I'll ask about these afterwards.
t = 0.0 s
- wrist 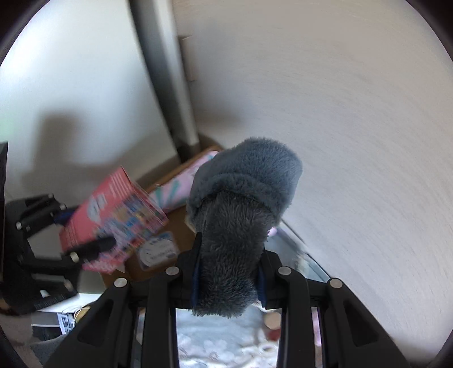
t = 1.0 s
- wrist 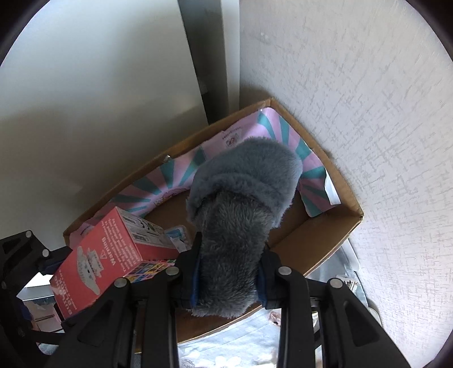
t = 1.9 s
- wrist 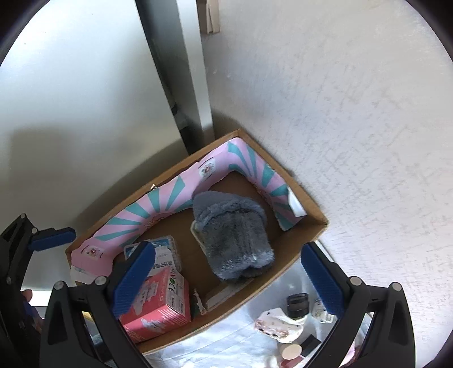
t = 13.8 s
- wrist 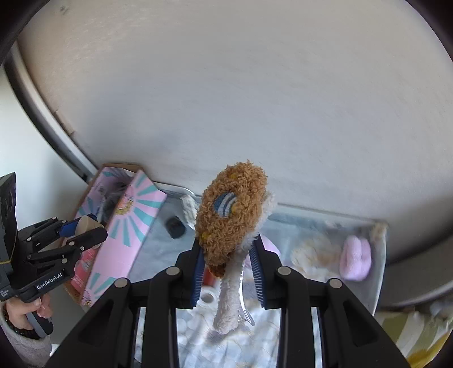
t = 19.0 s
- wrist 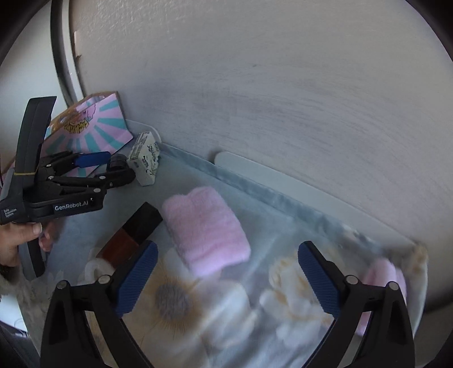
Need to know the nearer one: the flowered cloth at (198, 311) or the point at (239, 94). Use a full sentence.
From the camera's viewpoint, the closer of the flowered cloth at (198, 311) and the point at (239, 94) is the flowered cloth at (198, 311).

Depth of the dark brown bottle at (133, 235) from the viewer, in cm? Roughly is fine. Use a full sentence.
By my estimate, the dark brown bottle at (133, 235) is 13 centimetres from the camera.

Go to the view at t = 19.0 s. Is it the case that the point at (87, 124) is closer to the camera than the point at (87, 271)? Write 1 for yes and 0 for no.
0

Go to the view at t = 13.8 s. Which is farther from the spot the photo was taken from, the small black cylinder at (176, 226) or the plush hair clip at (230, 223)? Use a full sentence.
Seen from the camera, of the small black cylinder at (176, 226) and the plush hair clip at (230, 223) the further one is the small black cylinder.

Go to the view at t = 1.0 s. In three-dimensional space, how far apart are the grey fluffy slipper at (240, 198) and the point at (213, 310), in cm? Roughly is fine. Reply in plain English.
Straight-line distance, the grey fluffy slipper at (240, 198) to the point at (213, 310): 6 centimetres.

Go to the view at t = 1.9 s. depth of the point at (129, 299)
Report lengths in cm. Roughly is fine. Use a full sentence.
The depth of the point at (129, 299) is 6 centimetres.

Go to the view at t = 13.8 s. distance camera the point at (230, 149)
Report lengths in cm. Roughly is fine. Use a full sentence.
The camera depth at the point at (230, 149) is 23 centimetres.

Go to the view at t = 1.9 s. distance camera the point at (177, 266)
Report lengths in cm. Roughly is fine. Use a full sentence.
The point at (177, 266) has a depth from the camera of 24 centimetres.

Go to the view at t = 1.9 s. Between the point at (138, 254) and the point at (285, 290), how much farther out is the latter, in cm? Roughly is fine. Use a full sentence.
From the camera, the point at (285, 290) is more distant than the point at (138, 254) by 14 centimetres.

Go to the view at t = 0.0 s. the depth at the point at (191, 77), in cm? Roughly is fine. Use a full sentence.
The distance between the lens and the point at (191, 77) is 22 centimetres.

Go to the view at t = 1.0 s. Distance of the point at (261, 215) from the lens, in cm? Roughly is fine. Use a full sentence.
The image puts the point at (261, 215) at a depth of 9 centimetres.

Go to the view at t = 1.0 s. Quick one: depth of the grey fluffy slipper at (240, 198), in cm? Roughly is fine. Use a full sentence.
The camera sees the grey fluffy slipper at (240, 198) at a depth of 9 centimetres.

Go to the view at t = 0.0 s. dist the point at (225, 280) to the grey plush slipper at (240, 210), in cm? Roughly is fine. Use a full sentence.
The distance of the point at (225, 280) from the grey plush slipper at (240, 210) is about 4 centimetres.

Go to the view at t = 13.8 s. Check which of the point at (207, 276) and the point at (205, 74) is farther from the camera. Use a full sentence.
Between the point at (207, 276) and the point at (205, 74), the one lying at greater depth is the point at (207, 276).

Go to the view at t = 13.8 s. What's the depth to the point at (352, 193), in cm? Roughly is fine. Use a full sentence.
The point at (352, 193) has a depth from the camera of 21 centimetres.

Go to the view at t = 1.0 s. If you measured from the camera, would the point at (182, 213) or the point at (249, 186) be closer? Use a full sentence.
Out of the point at (182, 213) and the point at (249, 186), closest to the camera is the point at (249, 186).

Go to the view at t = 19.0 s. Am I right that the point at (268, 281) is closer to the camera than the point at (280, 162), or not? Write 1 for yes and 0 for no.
1

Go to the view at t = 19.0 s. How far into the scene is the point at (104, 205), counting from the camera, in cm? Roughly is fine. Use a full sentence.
The image puts the point at (104, 205) at a depth of 18 centimetres.

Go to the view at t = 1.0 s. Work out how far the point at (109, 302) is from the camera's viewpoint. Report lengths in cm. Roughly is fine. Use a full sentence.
The camera sees the point at (109, 302) at a depth of 5 centimetres.

